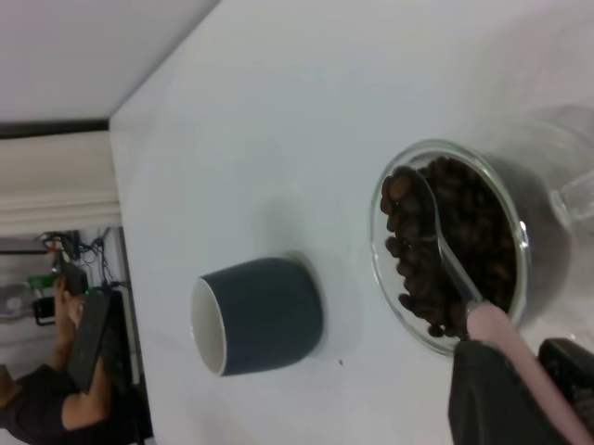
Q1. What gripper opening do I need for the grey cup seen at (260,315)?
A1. 112 mm.

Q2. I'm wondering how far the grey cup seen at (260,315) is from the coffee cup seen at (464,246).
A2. 228 mm.

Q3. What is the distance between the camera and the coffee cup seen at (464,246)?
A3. 229 mm.

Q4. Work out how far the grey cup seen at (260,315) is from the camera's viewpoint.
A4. 428 mm.

